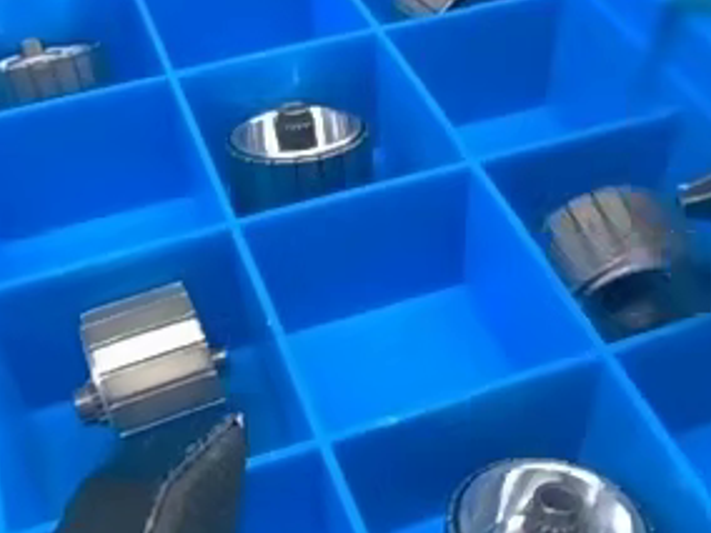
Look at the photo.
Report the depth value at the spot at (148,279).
19.8 centimeters
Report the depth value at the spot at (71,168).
24.0 centimeters
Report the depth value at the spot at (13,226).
24.3 centimeters
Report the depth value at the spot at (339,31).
27.5 centimeters
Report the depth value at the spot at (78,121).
23.5 centimeters
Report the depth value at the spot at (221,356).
18.3 centimeters
